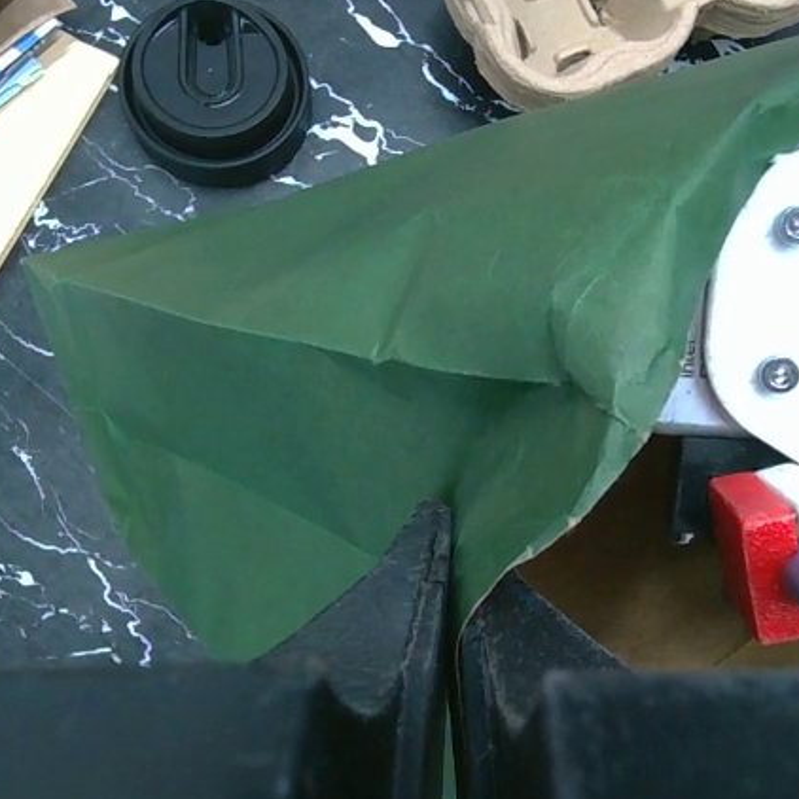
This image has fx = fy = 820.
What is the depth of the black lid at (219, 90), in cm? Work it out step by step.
Real size ≈ 8.6 cm
Opposite edges: (122, 90), (309, 90)
Size in the image = 309 - 122 = 187 px
Depth = focal length × real size / size in the image = 820 × 8.6 / 187 = 37.7 cm
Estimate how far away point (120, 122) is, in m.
0.396
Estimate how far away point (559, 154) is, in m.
0.132
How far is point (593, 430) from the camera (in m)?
0.105
